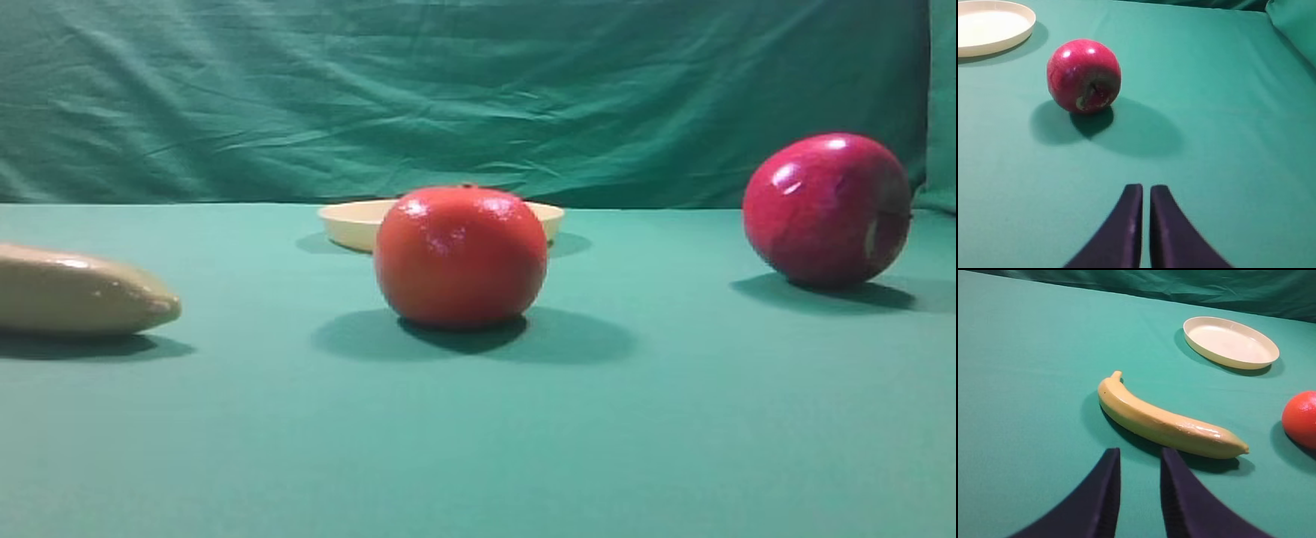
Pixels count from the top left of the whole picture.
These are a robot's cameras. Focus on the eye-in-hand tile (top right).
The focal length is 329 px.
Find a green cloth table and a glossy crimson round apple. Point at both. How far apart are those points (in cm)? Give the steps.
Green cloth table: pixel (1251, 162), depth ~ 33.1 cm
Glossy crimson round apple: pixel (1084, 76), depth ~ 32.7 cm
Difference across the image ~ 18.7 cm
Depth difference = 33.1 - 32.7 = 0.4 cm
Straight-line distance = sqrt(difference across the image**2 + depth difference**2) = sqrt(18.7**2 + 0.4**2) = 18.7 cm
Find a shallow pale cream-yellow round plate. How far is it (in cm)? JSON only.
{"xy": [978, 27], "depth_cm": 53.3}
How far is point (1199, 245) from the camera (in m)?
0.080
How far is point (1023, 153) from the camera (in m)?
0.324
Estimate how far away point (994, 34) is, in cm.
51.8
